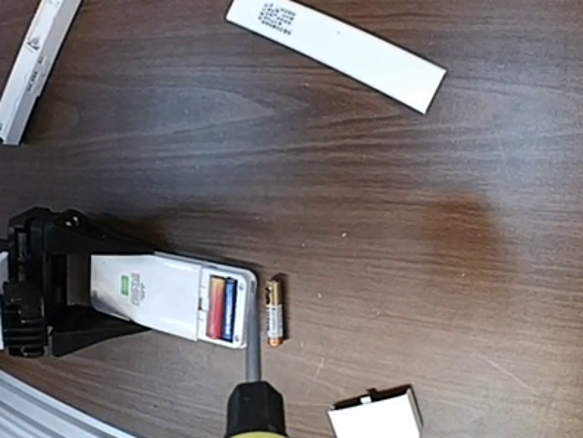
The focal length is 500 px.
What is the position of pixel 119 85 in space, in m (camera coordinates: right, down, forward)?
(-0.135, -0.105, 0.368)

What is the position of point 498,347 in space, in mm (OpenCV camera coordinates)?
(124, 76, 274)

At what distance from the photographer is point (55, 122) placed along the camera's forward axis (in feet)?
1.31

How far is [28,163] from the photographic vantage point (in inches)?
16.41

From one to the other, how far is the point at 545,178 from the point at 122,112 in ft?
0.99

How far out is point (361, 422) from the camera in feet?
0.98

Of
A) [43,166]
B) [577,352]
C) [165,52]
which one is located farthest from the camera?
[43,166]

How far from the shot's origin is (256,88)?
1.058 ft

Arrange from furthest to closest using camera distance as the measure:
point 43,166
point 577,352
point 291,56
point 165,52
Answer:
point 43,166 > point 165,52 > point 291,56 > point 577,352

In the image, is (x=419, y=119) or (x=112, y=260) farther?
(x=112, y=260)

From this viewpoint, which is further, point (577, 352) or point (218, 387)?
point (218, 387)

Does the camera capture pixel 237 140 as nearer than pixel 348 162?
No

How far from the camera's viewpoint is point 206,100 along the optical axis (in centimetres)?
33.8

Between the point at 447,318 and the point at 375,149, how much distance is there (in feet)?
0.36

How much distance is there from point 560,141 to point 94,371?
0.40 metres

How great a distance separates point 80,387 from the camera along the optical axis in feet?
1.34

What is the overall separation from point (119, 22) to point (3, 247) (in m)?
0.20

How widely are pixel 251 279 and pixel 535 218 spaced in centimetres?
18.0

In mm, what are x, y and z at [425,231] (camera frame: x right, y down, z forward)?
(79, 8, 287)

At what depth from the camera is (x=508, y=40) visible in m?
0.26

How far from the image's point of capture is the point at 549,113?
25.4cm

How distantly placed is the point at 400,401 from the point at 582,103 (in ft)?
0.68

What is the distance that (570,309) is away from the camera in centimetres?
25.6
